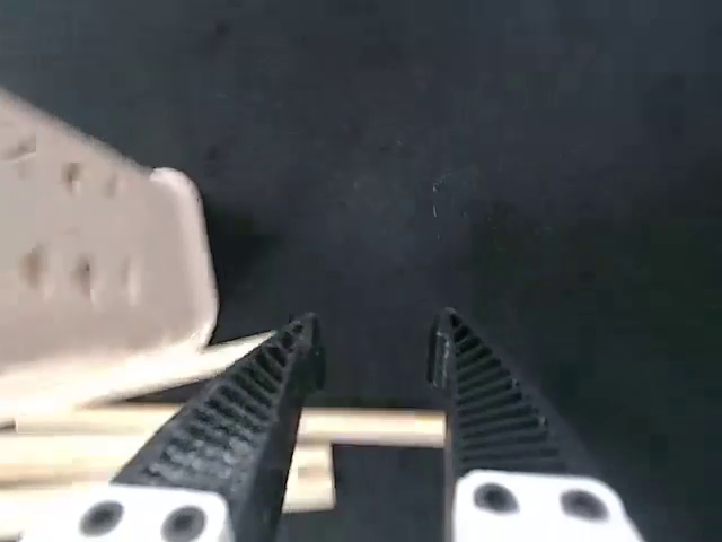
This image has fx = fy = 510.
**How far into the scene is pixel (424,381), counting from the camera?
[a] 6.7 cm [b] 17.5 cm [c] 10.8 cm [d] 28.4 cm**
b

**Quick one: depth of pixel (395,433)?
[a] 17.5 cm [b] 35.7 cm**
a

**How far from the camera would you say pixel (626,108) is?
[a] 8.4 cm [b] 17.0 cm [c] 11.9 cm**
b

